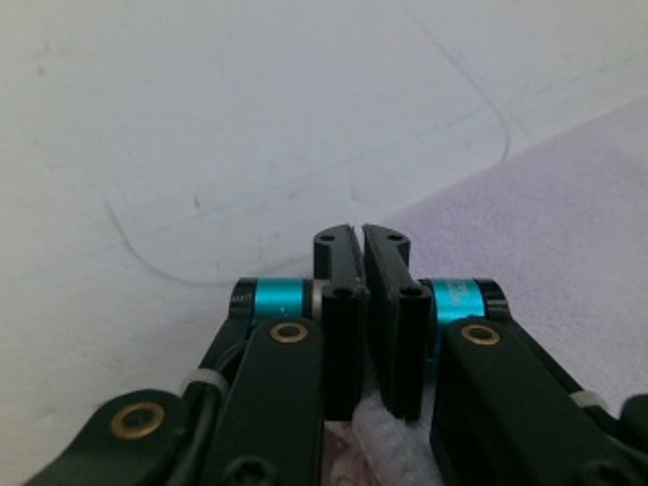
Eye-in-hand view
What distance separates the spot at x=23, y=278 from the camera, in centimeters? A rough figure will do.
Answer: 11 cm.
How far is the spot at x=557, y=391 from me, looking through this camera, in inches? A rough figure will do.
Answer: 2 in.
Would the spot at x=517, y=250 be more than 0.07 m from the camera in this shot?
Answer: Yes.
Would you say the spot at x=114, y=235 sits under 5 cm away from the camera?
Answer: No.
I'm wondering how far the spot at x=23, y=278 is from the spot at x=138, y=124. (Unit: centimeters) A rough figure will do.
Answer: 6 cm.
